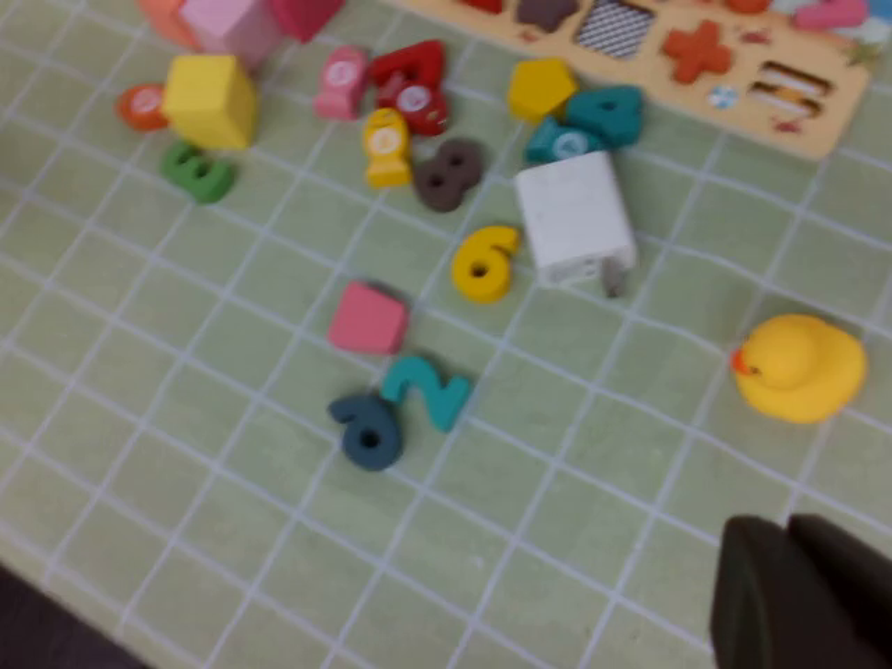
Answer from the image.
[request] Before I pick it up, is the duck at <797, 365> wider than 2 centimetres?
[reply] Yes.
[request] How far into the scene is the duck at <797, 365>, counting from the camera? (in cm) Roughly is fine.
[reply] 35
